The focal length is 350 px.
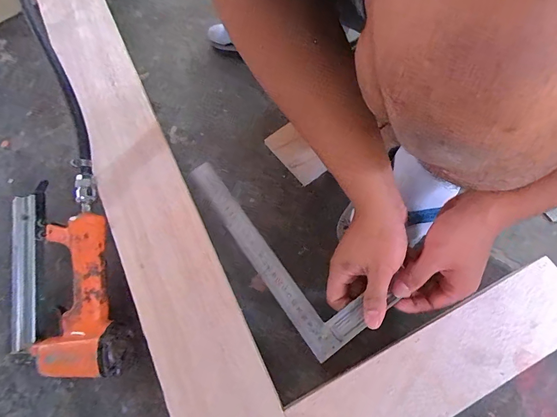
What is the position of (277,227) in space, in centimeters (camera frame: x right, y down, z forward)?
(-0.1, 2.8, 51.4)

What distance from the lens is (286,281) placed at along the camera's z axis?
412mm

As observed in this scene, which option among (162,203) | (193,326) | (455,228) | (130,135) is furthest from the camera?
(130,135)

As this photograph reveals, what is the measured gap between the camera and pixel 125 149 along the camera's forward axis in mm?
479

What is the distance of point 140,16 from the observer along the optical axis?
69.5 centimetres

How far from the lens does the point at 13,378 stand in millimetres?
473

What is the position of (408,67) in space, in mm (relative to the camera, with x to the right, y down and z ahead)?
(48, -52, 123)

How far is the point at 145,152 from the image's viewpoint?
481 millimetres

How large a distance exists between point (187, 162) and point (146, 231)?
17.0 centimetres

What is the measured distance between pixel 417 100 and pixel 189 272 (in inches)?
13.20

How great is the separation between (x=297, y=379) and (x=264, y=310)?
0.300ft

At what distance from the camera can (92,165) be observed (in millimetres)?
463

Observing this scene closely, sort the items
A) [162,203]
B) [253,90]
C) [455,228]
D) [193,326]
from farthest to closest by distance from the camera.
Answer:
[253,90] → [162,203] → [193,326] → [455,228]

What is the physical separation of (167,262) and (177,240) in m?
0.027

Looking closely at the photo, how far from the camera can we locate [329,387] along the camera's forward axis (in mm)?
347

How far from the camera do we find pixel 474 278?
1.147 feet

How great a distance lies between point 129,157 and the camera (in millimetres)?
475

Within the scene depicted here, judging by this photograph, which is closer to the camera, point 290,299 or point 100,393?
point 290,299

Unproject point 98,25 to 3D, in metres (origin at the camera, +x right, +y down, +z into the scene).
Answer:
(-0.285, -0.294, 0.581)

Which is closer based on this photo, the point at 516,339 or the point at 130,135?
the point at 516,339

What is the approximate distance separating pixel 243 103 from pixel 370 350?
0.438 metres

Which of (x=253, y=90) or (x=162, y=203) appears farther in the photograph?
(x=253, y=90)

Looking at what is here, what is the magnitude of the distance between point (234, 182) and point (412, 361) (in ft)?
1.142
